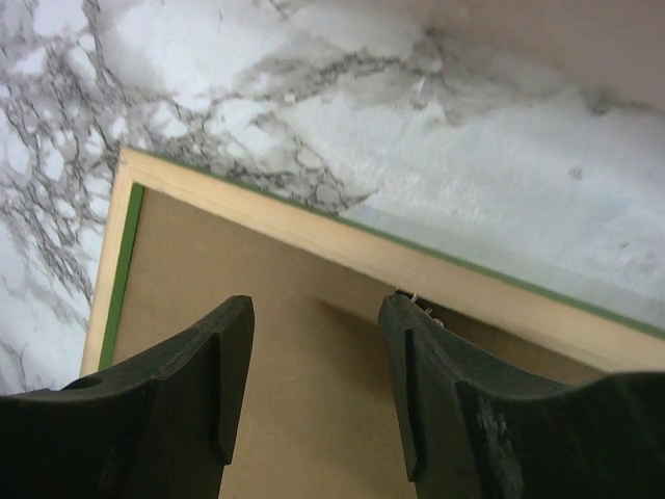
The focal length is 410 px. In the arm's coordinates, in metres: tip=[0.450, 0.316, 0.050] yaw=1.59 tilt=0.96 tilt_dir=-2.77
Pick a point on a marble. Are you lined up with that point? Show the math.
Marble: at (417, 132)
Where the gripper would land if lowered straight down: (345, 299)
Gap right in the picture ≈ 0.030 m
Gap up in the picture ≈ 0.066 m
Picture right, in the arm's axes = (cos(yaw), sin(yaw)) = (cos(1.59), sin(1.59)) = (-0.019, 1.000)
Picture up, in the arm's axes = (-sin(yaw), cos(yaw)) = (-1.000, -0.019)
Move = gap right · picture right + gap up · picture up = 0.030 · (-0.019, 1.000) + 0.066 · (-1.000, -0.019) = (-0.067, 0.029) m
Goal = tip + move = (0.450, 0.316) + (-0.067, 0.029) = (0.383, 0.345) m
Distance to move = √((-0.067)² + 0.029²) = 0.073 m
Lined up (within 0.02 m)? 0.073 ≥ 0.02, so no
